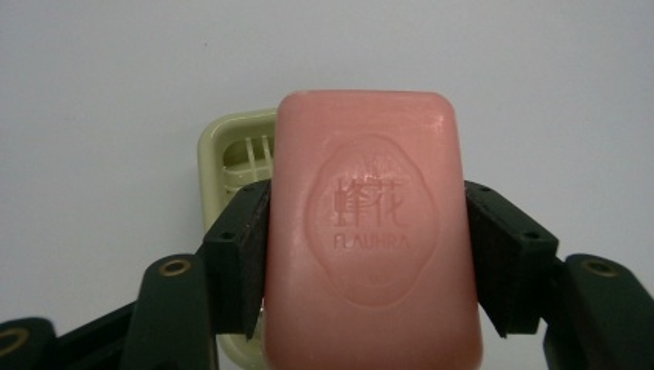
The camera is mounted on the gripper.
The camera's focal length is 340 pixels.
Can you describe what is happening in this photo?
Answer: A black gripper is holding a pink bar of soap stamped with Chinese characters and Latin letters close to the camera. Behind it, partly hidden, is a pale green slatted dish. The background is a plain, light grey surface.
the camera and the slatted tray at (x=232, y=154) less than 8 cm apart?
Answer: No.
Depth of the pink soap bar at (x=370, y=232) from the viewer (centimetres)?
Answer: 7.0 cm.
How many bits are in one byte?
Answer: Eight
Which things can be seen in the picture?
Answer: Pink soap bar, pale green slatted dish, black gripper jaws
